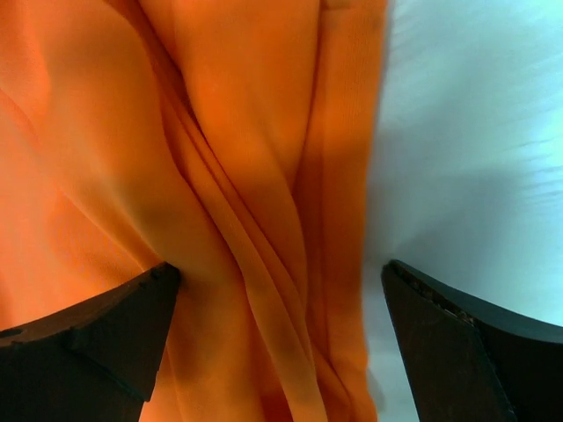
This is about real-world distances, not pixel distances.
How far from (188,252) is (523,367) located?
0.336 ft

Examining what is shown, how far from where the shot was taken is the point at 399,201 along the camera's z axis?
0.417 feet

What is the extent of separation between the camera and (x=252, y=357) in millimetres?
144

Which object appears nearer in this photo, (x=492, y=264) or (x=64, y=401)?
(x=64, y=401)

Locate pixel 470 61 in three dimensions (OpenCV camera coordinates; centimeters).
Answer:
(5.3, -4.4, 9.9)

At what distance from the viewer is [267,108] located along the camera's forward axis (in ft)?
0.377

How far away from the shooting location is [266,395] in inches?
5.95

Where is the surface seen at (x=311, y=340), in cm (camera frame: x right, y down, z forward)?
(1.1, 5.3, 14.4)

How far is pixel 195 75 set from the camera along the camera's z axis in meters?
0.113

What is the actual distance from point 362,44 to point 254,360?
0.126 m

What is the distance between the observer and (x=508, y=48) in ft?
0.310

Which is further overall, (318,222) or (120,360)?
(318,222)

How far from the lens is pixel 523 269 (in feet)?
0.395

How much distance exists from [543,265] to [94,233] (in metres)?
0.183

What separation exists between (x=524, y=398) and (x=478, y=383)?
1.5cm

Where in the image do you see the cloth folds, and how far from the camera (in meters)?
(264, 221), 0.125 meters

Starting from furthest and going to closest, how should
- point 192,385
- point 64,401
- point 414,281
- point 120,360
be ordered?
point 192,385 > point 414,281 > point 120,360 > point 64,401

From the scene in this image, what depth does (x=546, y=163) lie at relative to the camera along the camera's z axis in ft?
0.339
